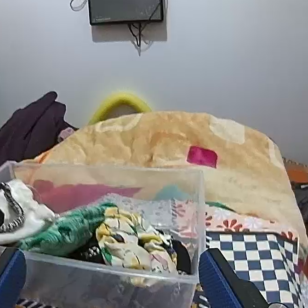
From this vantage point, how far off is the bin located at [118, 291]?
(A) 31.8 cm (B) 19.5 cm
-> B
Say the depth of the yellow patterned cloth located at [132, 240].
(A) 11.3 cm (B) 21.3 cm (C) 40.4 cm (D) 76.4 cm
-> B
Less than 270 cm from the camera: is that where point [240, 18] is?
(A) Yes (B) No
-> A
In this photo, does point [20, 305] lie less than 30 cm from the point the shot was taken from?
(A) Yes (B) No
-> A
Is point [231, 12] less than 100 cm from the camera?
(A) Yes (B) No
-> B
